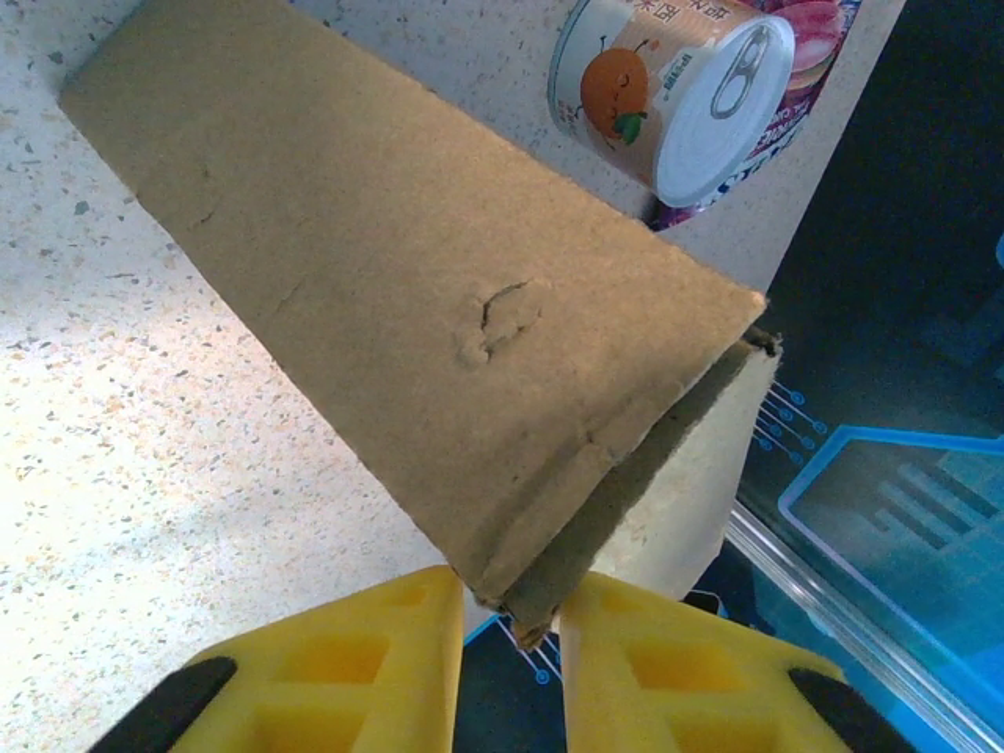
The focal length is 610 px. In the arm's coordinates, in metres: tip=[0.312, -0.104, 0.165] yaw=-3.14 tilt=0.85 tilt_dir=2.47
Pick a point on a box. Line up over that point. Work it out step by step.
Box: at (392, 298)
Going straight down, the gripper lands at: (125, 145)
Offset right in the picture ≈ 0.012 m
Offset up in the picture ≈ 0.025 m (measured in the arm's xy plane; from this camera angle, the point appears below the landing spot)
Picture right, in the arm's axes = (cos(yaw), sin(yaw)) = (cos(-3.14), sin(-3.14)) = (-1.000, -0.002)
Picture up, in the arm's axes = (-sin(yaw), cos(yaw)) = (0.002, -1.000)
Move = offset right * picture right + offset up * picture up = 0.012 * (-1.000, -0.002) + 0.025 * (0.002, -1.000) = (-0.012, -0.025) m
Target = tip + move = (0.312, -0.104) + (-0.012, -0.025) = (0.300, -0.129) m
Length of the move = sqrt((-0.012)^2 + (-0.025)^2) = 0.028 m
Lined up before the move (within 0.02 m)? 0.028 >= 0.02, so no
